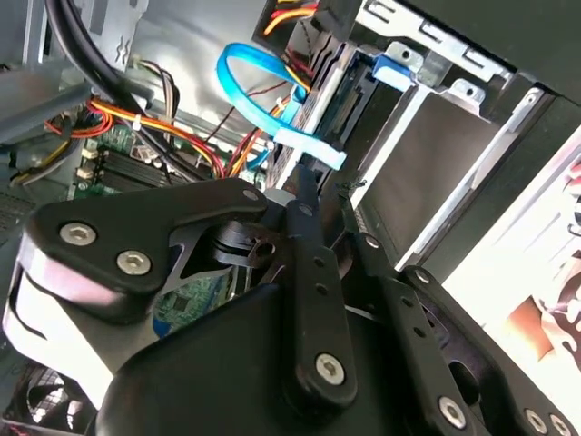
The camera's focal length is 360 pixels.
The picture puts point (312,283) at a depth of 83 mm.
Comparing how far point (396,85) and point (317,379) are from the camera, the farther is point (396,85).
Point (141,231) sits 78 mm from the camera.
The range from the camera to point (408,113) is 174 mm.
